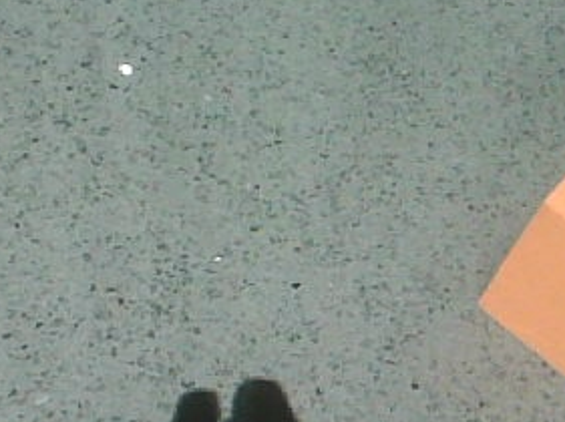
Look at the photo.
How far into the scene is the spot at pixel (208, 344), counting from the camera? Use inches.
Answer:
Approx. 12.0 in
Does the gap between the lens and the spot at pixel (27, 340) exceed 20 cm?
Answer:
Yep
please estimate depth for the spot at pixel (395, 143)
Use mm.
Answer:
Approx. 362 mm
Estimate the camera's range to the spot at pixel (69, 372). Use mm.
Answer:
Approx. 293 mm
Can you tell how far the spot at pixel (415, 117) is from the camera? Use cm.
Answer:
Approx. 37.0 cm
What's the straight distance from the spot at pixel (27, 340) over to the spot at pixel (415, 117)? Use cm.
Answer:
Approx. 16.4 cm
